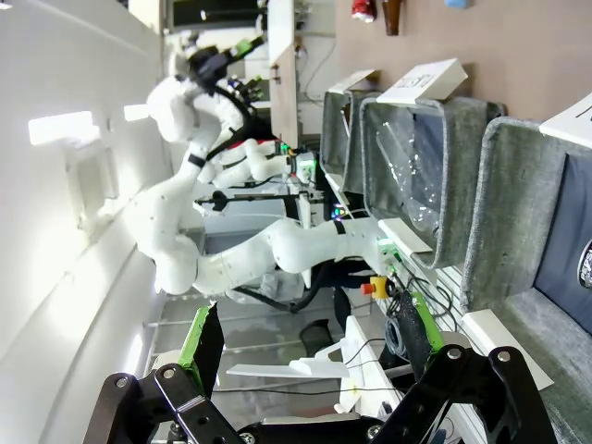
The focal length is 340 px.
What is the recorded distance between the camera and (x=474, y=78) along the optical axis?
1.307ft

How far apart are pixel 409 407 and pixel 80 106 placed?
3284 millimetres

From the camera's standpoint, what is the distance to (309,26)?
2.74 m

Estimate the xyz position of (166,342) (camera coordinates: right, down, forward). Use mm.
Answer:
(-1622, 1430, 3839)

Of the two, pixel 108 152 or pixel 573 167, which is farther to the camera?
pixel 108 152

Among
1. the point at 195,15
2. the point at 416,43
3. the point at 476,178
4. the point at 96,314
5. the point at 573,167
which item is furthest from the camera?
the point at 195,15

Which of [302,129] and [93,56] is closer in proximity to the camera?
[302,129]

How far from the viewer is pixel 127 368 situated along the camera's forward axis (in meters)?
2.94

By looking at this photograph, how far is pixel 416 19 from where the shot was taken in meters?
0.50

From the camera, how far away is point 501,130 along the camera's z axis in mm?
262

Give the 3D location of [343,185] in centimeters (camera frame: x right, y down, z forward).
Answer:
(10.2, -9.3, 72.0)

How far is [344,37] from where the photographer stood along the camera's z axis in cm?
88.3

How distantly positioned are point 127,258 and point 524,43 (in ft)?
12.33

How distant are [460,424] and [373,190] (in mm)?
647

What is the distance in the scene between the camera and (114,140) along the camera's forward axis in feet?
10.48

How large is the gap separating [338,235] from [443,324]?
379mm

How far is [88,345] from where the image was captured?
230.4cm

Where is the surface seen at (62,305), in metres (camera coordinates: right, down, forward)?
(-1.721, 0.567, 2.007)

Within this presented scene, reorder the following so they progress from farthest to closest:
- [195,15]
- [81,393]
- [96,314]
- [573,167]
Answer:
[195,15]
[96,314]
[81,393]
[573,167]

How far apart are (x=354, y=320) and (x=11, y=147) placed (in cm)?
224.6

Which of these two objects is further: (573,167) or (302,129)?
(302,129)

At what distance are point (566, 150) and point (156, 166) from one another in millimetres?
5041

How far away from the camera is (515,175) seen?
11.76 inches
